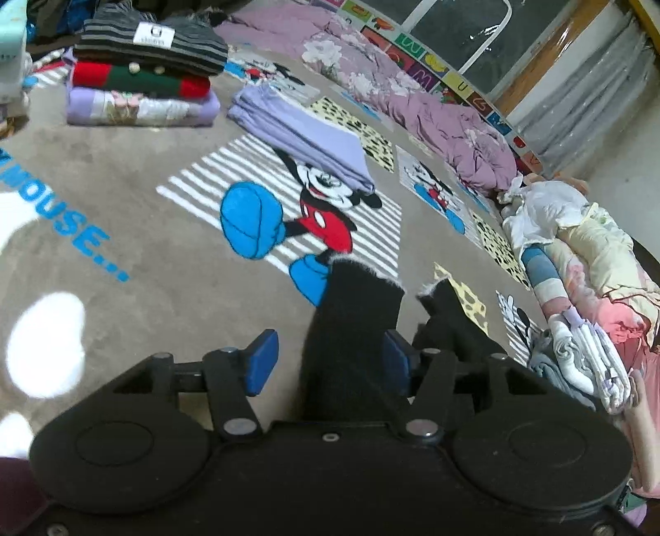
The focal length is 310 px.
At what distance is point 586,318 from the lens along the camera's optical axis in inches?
25.81

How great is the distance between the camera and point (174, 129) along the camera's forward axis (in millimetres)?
350

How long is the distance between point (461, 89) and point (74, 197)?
1.848m

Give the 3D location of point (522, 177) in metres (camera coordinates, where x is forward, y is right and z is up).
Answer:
(1.400, 1.050, 0.483)

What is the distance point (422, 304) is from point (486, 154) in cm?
135.5

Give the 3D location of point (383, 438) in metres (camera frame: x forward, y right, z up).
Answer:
(0.057, 0.011, -0.037)

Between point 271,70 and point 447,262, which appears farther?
point 271,70

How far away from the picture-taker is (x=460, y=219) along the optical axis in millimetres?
828

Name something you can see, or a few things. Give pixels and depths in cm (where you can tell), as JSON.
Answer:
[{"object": "black fleecy garment", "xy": [354, 330]}, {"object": "Mickey Mouse bedspread", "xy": [135, 214], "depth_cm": 23.9}, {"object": "purple quilt", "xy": [412, 98], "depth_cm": 130.1}, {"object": "folded lilac garment", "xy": [300, 135], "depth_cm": 48.1}]

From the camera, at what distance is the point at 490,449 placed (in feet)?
0.157

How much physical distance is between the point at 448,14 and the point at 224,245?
72.64 inches

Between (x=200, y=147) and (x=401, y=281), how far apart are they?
33.3 centimetres

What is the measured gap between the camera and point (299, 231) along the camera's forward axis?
36.3 cm

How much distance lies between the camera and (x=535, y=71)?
1.276 meters

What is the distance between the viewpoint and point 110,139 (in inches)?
10.53

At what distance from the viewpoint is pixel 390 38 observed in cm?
134.2

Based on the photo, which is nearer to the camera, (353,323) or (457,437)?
(457,437)

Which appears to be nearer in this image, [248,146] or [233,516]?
[233,516]
